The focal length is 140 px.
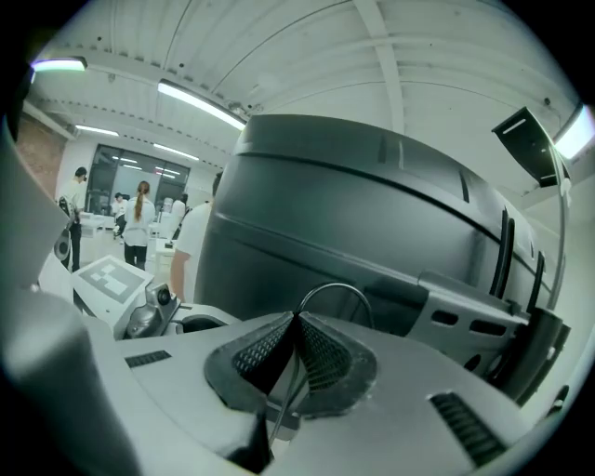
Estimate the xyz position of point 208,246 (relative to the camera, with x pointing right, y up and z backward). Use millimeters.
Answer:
(-151, -9, -217)

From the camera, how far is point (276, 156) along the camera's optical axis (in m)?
0.192

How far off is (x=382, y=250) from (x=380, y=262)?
0.58 inches

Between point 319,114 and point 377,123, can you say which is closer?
point 377,123

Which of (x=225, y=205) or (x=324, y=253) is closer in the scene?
(x=324, y=253)

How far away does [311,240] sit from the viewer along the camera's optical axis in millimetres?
175

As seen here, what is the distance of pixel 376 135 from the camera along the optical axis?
0.172 m

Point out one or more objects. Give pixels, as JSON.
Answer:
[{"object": "thin cable", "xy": [337, 284]}, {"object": "grey bracket", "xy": [464, 311]}]

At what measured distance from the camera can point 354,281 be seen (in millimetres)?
160

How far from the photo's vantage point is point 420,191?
5.61 inches

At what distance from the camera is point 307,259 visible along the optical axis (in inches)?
6.87

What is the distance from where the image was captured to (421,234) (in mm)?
144

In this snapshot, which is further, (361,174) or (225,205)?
(225,205)

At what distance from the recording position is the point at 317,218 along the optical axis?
0.175 meters

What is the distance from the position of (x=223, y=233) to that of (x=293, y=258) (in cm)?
12.0

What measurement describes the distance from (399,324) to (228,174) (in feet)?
1.122

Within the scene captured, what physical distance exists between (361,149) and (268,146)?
0.463 ft

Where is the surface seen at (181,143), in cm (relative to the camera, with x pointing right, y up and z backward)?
(-309.7, 263.1, -267.3)
